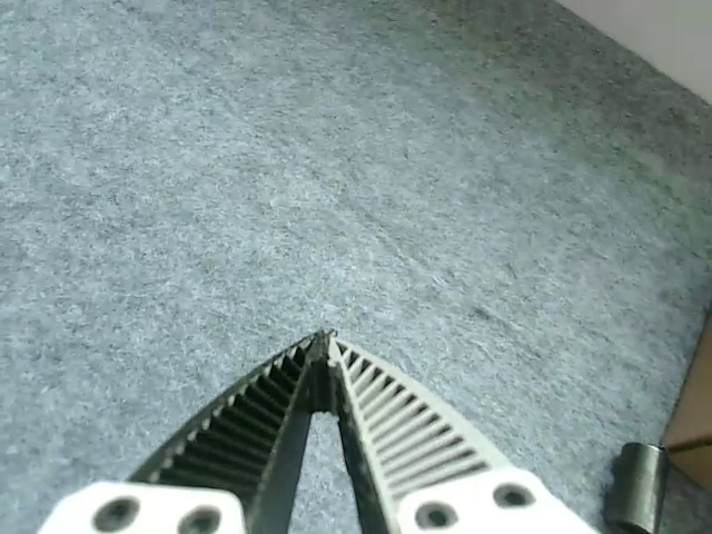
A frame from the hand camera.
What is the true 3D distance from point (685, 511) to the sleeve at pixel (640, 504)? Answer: approximately 4 cm
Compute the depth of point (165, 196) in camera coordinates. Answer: approximately 23 cm
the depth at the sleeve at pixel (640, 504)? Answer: approximately 19 cm
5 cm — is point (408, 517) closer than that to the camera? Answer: no
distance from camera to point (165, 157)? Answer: approximately 24 cm
